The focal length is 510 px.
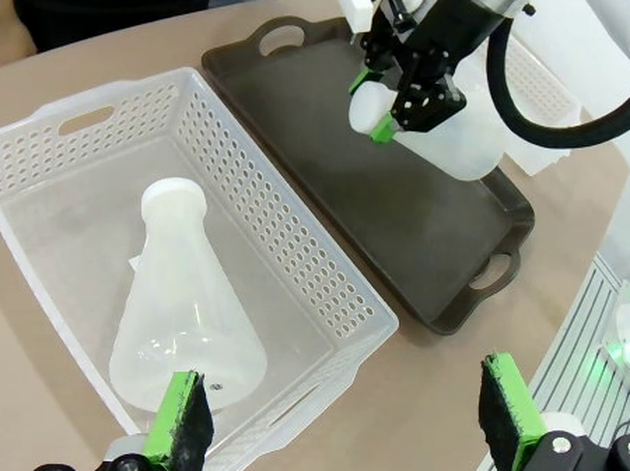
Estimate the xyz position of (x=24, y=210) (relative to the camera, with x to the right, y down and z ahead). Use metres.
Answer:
(-0.238, -0.020, 0.369)

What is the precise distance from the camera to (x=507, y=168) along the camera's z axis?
703mm

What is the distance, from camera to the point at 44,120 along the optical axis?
33.6 cm

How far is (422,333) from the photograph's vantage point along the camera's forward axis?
0.49 metres

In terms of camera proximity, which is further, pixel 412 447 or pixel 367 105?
pixel 367 105

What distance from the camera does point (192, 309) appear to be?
0.30 m

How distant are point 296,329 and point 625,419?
2.396 feet

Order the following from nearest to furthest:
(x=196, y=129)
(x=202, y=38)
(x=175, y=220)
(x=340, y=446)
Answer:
(x=175, y=220), (x=340, y=446), (x=196, y=129), (x=202, y=38)

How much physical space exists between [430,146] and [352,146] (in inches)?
4.33

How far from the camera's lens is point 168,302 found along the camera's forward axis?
0.995ft

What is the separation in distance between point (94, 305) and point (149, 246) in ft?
0.23

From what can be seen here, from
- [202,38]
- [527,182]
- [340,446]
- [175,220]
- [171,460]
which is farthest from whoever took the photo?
[527,182]

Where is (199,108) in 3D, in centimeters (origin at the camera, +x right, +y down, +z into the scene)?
(-10.2, -11.2, 42.8)

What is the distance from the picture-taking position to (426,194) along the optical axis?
584 millimetres

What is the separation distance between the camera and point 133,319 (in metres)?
0.30

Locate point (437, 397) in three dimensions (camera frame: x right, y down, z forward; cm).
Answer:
(11.7, 15.5, 45.8)

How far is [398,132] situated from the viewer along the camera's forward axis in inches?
18.96

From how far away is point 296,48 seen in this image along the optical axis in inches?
24.39

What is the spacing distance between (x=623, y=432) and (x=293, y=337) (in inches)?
28.32

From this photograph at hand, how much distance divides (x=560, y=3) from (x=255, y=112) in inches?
51.98

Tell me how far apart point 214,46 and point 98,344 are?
337 mm

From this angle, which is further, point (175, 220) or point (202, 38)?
point (202, 38)

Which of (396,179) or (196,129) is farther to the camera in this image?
(396,179)
